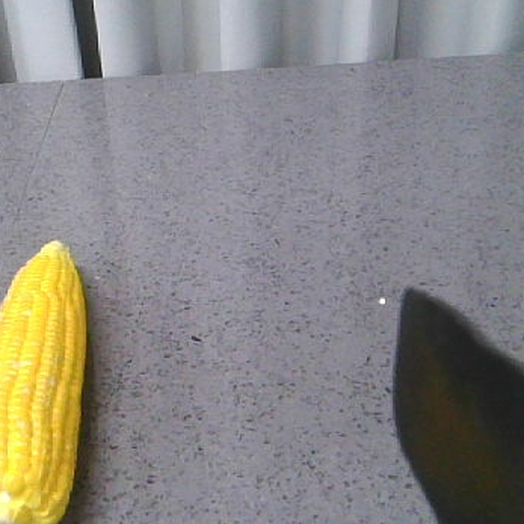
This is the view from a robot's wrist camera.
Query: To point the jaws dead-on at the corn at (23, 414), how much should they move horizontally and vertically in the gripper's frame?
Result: left: 6.2 centimeters; down: 12.5 centimeters
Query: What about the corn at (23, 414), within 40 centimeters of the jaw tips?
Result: yes
